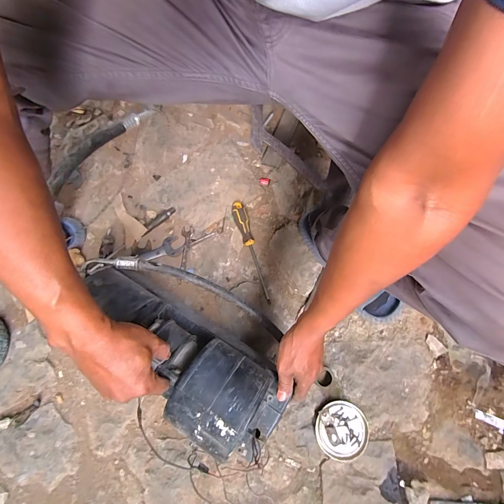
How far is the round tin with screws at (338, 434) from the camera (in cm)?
61.8
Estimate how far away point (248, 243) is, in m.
0.71
